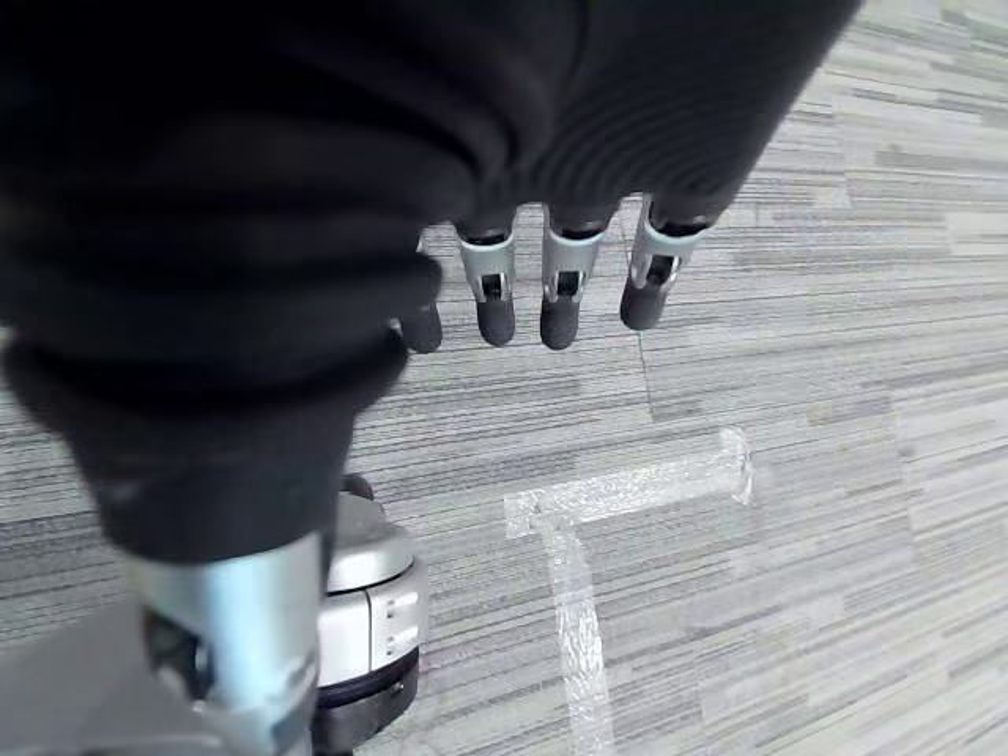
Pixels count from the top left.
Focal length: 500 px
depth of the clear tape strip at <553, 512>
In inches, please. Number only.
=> 25
